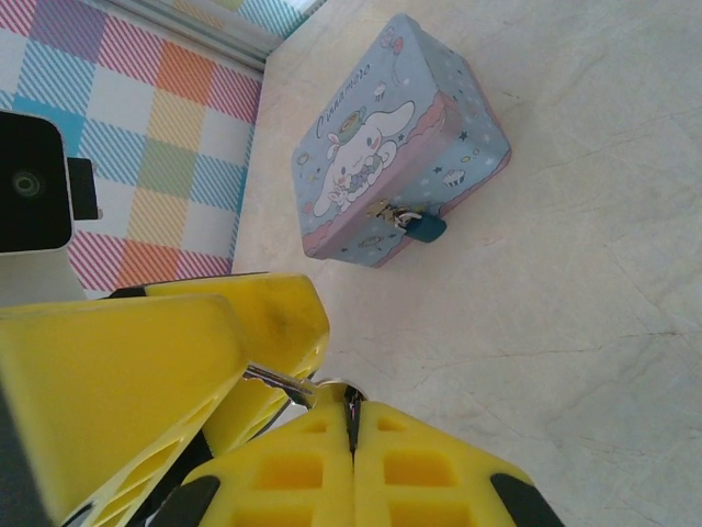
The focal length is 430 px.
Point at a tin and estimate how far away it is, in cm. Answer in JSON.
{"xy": [400, 144], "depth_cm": 29.8}
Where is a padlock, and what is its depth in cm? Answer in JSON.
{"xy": [422, 227], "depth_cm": 34.2}
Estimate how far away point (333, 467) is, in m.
0.066
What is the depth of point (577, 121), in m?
0.275
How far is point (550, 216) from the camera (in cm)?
28.0
